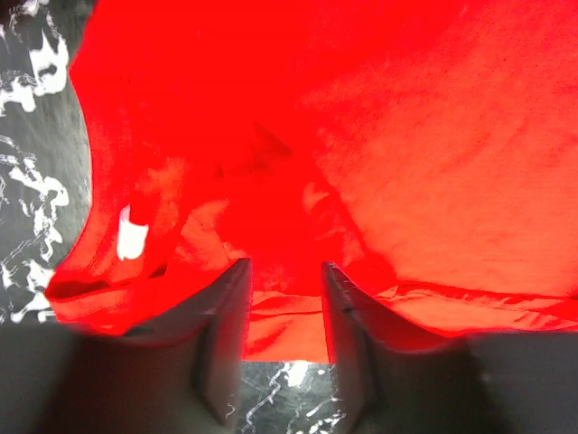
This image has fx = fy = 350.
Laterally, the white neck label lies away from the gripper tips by 9.1 cm left.
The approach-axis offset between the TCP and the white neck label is 4.5 cm.
